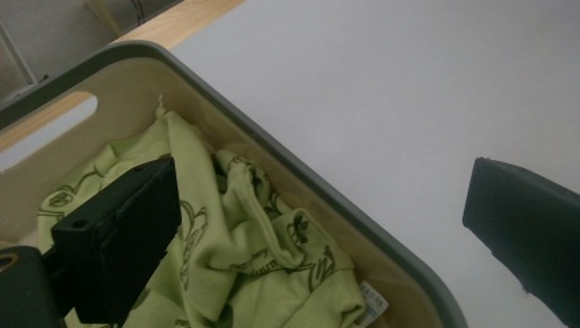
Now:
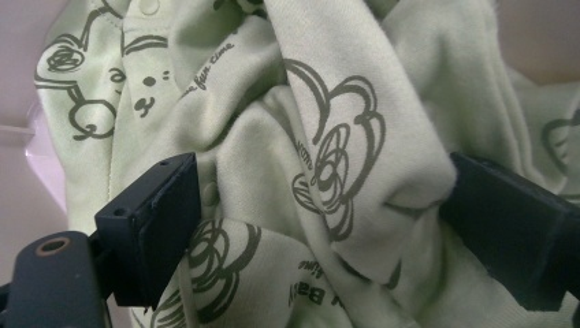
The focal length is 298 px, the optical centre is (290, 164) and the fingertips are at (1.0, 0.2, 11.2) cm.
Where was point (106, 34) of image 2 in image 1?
[90, 186]
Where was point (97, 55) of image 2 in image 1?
[81, 197]
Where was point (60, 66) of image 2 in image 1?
[56, 203]
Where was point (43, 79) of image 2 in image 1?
[43, 210]
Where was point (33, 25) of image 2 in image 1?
[48, 180]
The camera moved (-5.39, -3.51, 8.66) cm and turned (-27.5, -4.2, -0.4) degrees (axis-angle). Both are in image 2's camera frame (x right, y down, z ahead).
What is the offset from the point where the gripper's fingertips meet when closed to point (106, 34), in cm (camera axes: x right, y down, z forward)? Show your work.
In image 1: (90, 186)
Lens distortion: small
Corrected for the turn = (90, 186) rotated by (27.5, 4.2, 0.4) degrees = (106, 37)
Shift in y = 37 - 34 = 3 px, too small to triangulate
Estimated depth ~ 13.7 cm
Right of the camera = (x - centre x) * depth / focal length = (106 - 290) * 13.7 / 298 = -8.5 cm
Down from the camera = (y - centre y) * depth / focal length = (34 - 164) * 13.7 / 298 = -6.0 cm
From the fingertips = (right, down, depth) - fingertips = (-8.5, -6.0, 13.7) - (1.0, 0.2, 11.2) = (-9.5, -6.2, 2.5) cm
Between the fingers? no
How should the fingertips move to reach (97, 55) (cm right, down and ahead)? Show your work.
In image 1: (81, 197)
Lens distortion: small
Corrected for the turn = (81, 197) rotated by (27.5, 4.2, 0.4) degrees = (100, 49)
Shift in y = 49 - 55 = -6 px, too small to triangulate
Estimated depth ~ 13.7 cm
Right of the camera ~ -9.0 cm
Down from the camera ~ -5.1 cm
From the fingertips = (right, down, depth) - fingertips = (-9.0, -5.1, 13.7) - (1.0, 0.2, 11.2) = (-10.0, -5.3, 2.5) cm
Between the fingers? no
